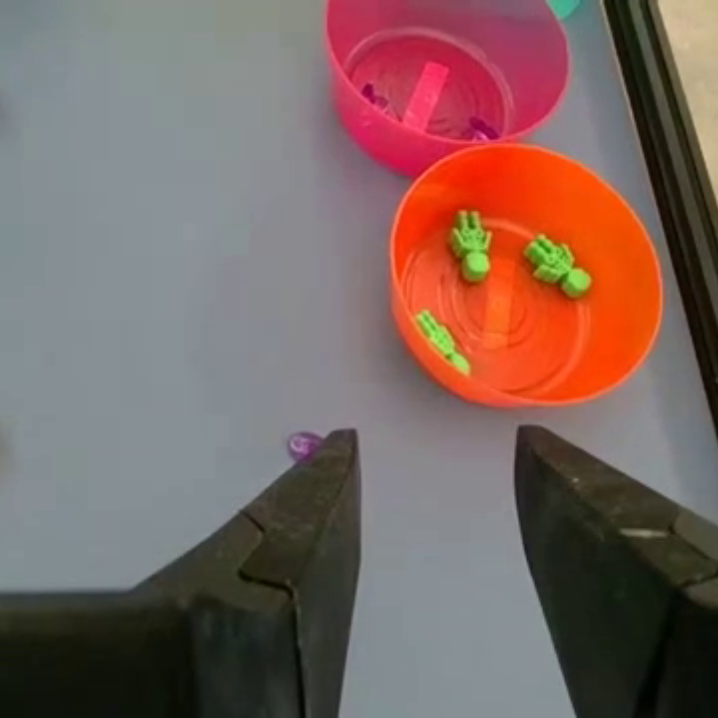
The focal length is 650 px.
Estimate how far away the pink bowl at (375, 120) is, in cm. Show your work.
Physical size: about 11.0 cm
Edge pixels: (332, 89), (565, 89)
Size in pixels = 565 - 332 = 233 px
Depth = focal length * physical size / size in pixels = 650 * 11.0 / 233 = 30.7 cm
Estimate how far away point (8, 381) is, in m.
0.255
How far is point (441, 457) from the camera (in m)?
0.278
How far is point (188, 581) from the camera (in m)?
0.060
